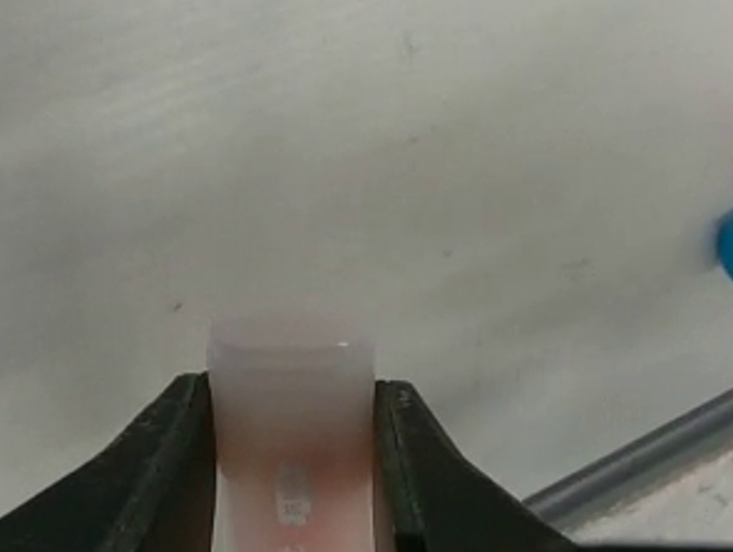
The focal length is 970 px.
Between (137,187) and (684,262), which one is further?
(684,262)

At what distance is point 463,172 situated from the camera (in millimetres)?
244

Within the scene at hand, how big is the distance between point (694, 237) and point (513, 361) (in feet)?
0.239

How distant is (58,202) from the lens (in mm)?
191

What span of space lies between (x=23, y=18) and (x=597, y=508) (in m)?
0.314

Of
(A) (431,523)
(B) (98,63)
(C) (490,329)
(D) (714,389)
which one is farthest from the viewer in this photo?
(D) (714,389)

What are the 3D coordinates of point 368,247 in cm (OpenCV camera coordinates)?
(0.0, -0.7, 24.4)

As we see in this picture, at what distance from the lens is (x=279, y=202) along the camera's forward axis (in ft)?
0.722

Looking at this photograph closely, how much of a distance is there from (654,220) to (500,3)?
112mm

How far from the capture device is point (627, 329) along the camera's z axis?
0.334m

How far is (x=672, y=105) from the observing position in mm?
271

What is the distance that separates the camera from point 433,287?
26.7cm

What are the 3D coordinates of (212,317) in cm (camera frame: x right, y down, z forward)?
(-3.7, 1.0, 23.1)

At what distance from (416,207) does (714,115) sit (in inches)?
3.98

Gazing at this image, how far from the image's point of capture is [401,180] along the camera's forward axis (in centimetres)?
23.5

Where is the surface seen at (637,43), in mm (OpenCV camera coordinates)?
(68, -59, 248)

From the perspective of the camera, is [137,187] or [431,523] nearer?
[431,523]

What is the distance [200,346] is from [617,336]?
0.160m

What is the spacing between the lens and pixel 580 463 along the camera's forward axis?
38.2 centimetres

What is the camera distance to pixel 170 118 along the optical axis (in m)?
0.192

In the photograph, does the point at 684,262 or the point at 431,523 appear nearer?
the point at 431,523

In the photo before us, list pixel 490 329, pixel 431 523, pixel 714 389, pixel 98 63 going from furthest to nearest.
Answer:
pixel 714 389 → pixel 490 329 → pixel 98 63 → pixel 431 523

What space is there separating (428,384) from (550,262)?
5.1 cm
